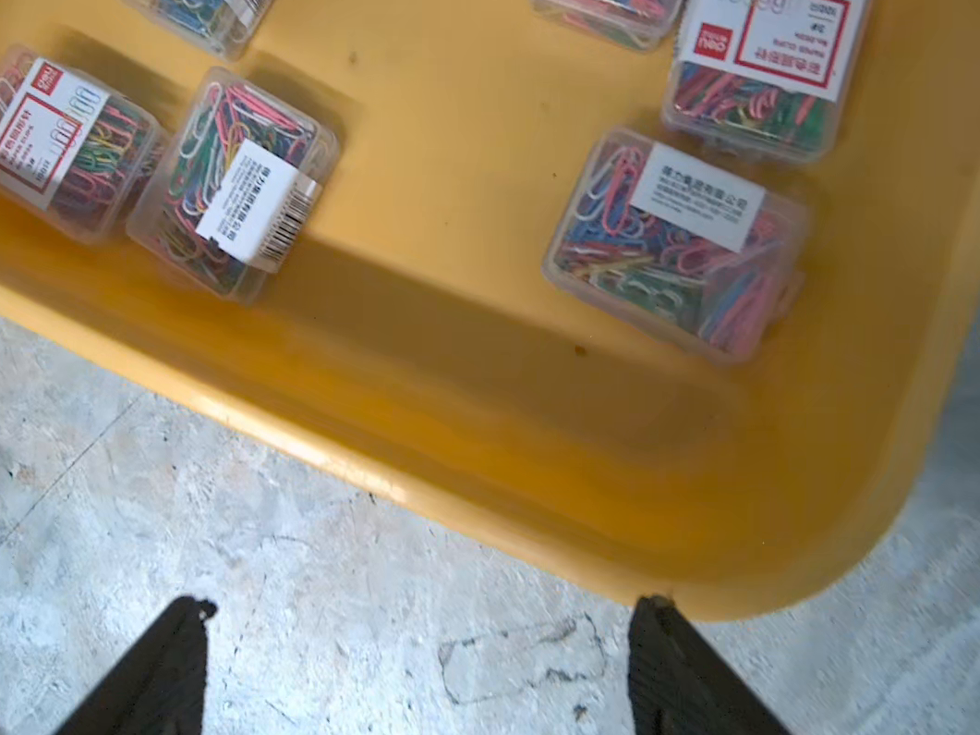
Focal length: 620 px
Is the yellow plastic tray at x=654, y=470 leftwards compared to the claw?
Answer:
Nope.
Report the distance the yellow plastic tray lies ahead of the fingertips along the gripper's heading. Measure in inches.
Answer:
3.9 inches.
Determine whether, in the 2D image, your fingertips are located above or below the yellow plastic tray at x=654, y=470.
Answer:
Below.
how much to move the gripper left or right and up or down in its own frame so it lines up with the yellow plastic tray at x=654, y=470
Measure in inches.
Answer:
Right: 3.2 inches; down: 2.3 inches.
